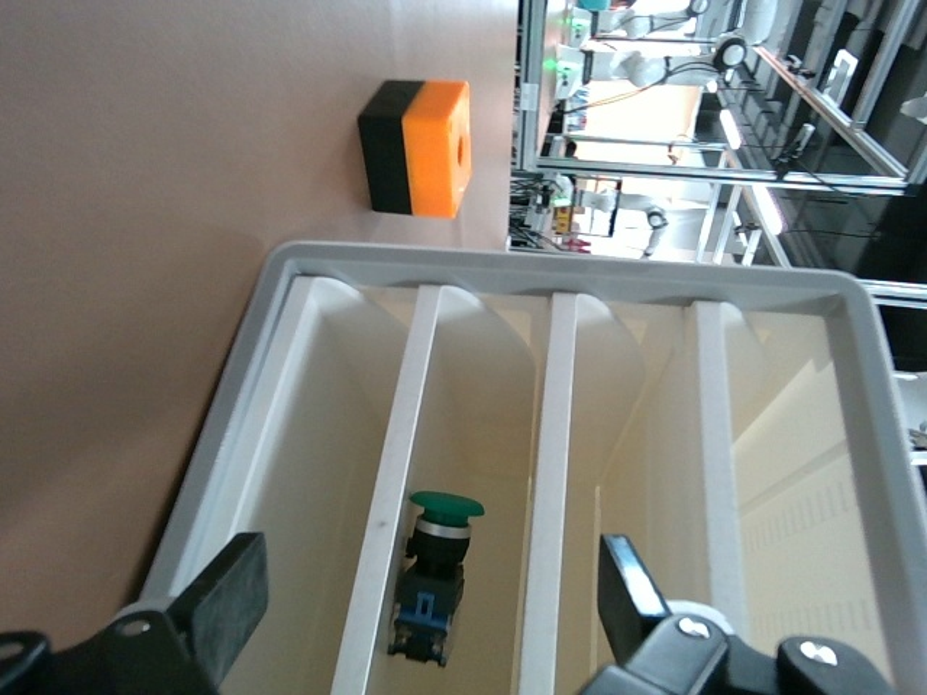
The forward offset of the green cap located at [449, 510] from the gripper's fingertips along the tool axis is 5 in.
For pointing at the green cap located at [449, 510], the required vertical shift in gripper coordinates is down.
